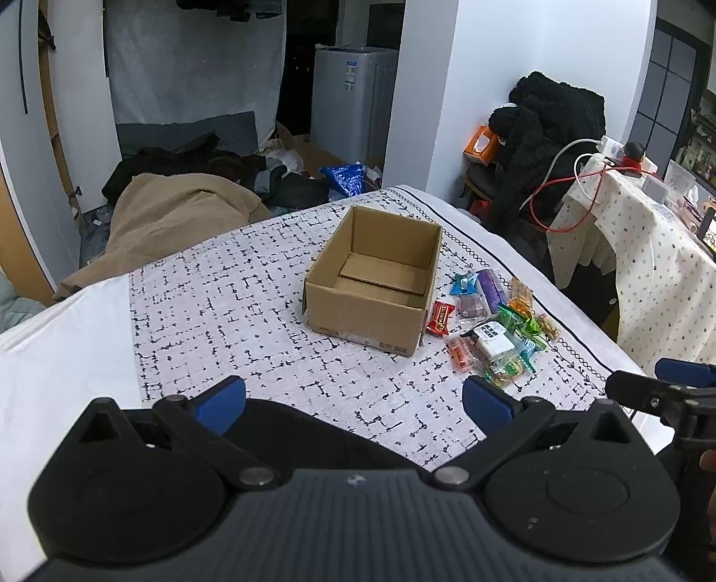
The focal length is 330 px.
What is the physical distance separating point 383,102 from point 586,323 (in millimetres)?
1357

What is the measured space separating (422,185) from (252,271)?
0.820 m

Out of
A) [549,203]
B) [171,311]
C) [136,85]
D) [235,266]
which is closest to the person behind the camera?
[171,311]

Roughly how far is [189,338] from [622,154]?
3.409 ft

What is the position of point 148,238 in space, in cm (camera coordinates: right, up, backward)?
(-46.6, 13.6, -64.2)

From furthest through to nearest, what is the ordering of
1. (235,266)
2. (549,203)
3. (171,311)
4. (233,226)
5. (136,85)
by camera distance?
(136,85), (549,203), (233,226), (235,266), (171,311)

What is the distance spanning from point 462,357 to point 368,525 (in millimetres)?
414

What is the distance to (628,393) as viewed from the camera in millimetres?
132

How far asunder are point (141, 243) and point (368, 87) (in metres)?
1.212

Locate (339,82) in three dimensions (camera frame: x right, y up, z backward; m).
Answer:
(-0.075, 1.053, -1.378)

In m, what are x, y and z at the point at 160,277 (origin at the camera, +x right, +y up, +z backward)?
(-0.340, 0.037, -0.514)

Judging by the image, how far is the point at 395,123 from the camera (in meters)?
1.110

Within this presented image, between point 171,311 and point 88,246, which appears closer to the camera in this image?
point 171,311

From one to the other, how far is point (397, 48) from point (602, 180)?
1.450m

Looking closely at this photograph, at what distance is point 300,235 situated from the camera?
2.056 feet

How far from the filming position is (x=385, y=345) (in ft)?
1.448

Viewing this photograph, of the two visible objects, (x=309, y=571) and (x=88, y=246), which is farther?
(x=88, y=246)

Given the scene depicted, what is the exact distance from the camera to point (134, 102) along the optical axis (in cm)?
128.9

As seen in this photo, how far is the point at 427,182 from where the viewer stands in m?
1.120

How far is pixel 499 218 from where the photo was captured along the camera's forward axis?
3.152ft

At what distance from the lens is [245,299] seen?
1.625 feet

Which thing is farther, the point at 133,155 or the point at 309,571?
the point at 133,155

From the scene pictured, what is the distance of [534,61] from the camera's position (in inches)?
38.60
